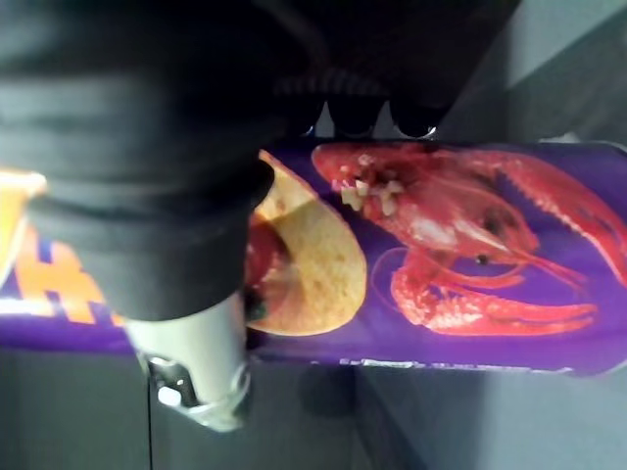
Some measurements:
**Question:** Does the purple chips can at column 442, row 265 lie beyond 6 centimeters of the camera? Answer yes or no.
**Answer:** yes

**Question:** Find the real distance, not the image one, between the purple chips can at column 442, row 265 and the surface at column 452, row 202. (Unit: centimetres)
**Answer:** 1.7 centimeters

**Question:** Between the surface at column 82, row 118 and the surface at column 506, row 362, which is further from where the shot was taken?
**Answer:** the surface at column 506, row 362

**Question:** 2 centimeters: is the surface at column 38, row 133 farther than that from the camera? Answer yes or no.
**Answer:** yes

**Question:** What's the distance to the surface at column 433, row 221 from the camera position? (Unit: centimetres)
**Answer:** 7.8 centimeters

**Question:** The surface at column 452, row 202 — depth? (Unit: centimetres)
**Answer:** 7.9 centimeters

**Question:** From the camera's point of view, which is nearer: the surface at column 461, row 313 or the surface at column 153, row 26?
**Answer:** the surface at column 153, row 26

